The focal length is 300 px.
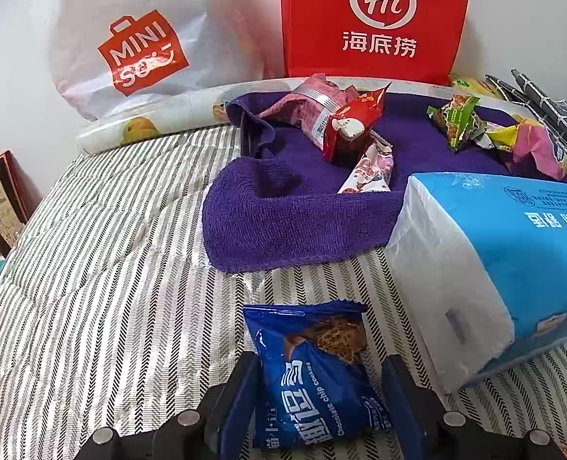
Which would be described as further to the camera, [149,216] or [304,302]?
[149,216]

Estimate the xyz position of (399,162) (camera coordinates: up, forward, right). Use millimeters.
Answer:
(59, 236, 94)

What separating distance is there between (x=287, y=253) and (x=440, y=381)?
9.6 centimetres

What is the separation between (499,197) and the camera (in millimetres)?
104

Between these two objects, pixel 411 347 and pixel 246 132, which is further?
pixel 246 132

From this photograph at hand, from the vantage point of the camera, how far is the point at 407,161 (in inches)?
9.36

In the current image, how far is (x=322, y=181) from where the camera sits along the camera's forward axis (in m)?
0.21

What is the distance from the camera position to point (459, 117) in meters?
0.24

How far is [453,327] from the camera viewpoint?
9.7cm

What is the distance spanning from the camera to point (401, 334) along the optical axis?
0.410 feet

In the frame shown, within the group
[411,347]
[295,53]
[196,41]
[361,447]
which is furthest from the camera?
[295,53]

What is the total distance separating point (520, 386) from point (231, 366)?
0.14 m

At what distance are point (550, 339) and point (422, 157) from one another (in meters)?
0.20

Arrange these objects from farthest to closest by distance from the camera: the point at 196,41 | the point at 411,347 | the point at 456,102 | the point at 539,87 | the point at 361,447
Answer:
1. the point at 539,87
2. the point at 196,41
3. the point at 456,102
4. the point at 411,347
5. the point at 361,447

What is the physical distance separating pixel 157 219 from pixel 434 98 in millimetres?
322

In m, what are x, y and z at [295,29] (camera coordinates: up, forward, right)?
(0.249, 0.312, 0.005)

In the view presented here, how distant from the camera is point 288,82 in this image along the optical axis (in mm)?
303

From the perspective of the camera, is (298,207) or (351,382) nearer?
(351,382)

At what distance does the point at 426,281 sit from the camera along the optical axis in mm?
118

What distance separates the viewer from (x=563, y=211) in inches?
3.92

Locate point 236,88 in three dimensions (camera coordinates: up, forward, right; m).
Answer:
(0.155, 0.300, -0.053)

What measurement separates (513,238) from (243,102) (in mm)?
254

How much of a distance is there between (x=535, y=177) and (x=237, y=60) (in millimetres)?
330
